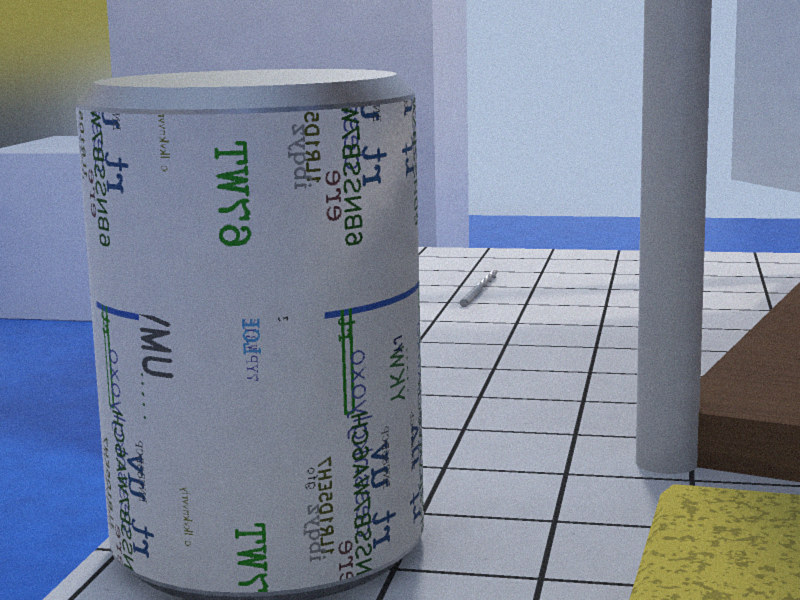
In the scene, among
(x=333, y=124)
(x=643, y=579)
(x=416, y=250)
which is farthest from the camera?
(x=416, y=250)

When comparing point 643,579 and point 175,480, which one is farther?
point 175,480

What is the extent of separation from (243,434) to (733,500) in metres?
0.098

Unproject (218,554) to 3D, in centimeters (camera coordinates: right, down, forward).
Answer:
(-3.8, 5.3, 27.3)

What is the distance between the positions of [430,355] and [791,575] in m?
0.274

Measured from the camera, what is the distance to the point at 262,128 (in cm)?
25.4

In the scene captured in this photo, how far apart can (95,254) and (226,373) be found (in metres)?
0.040

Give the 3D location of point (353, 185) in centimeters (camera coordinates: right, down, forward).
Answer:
(-0.9, -2.3, 26.4)

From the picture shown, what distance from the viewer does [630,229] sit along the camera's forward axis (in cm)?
452.7

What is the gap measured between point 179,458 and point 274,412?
2.3 cm

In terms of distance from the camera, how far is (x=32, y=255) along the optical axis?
11.019 ft

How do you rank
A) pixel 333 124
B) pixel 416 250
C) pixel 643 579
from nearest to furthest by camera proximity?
1. pixel 643 579
2. pixel 333 124
3. pixel 416 250

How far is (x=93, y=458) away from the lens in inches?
92.35

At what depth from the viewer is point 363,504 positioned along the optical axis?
0.918ft

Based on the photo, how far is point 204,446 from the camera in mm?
268

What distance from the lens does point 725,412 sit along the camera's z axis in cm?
35.2

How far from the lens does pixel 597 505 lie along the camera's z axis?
33.1 cm

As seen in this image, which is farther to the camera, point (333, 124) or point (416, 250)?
point (416, 250)

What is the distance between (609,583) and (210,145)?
0.421 ft

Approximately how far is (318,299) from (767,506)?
0.313 ft

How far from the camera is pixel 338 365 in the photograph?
270 millimetres

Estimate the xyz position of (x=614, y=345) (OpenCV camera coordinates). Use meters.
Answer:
(0.079, 0.017, 0.482)
